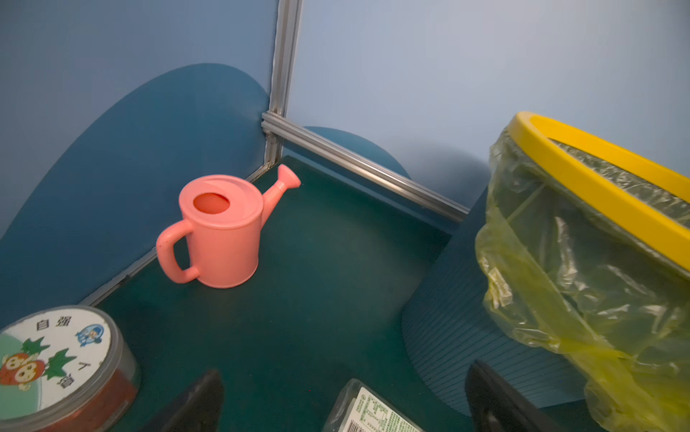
extra camera distance pixel column 341, row 166 compared to pixel column 330, row 238: 12 cm
extra camera distance pixel column 462, row 87 compared to pixel column 76, row 165: 20 cm
extra camera distance pixel column 320, row 304 compared to pixel column 487, row 292: 15 cm
distance camera to pixel column 275, row 244: 42 cm
true distance pixel column 330, row 238 to pixel column 341, row 166: 21 cm
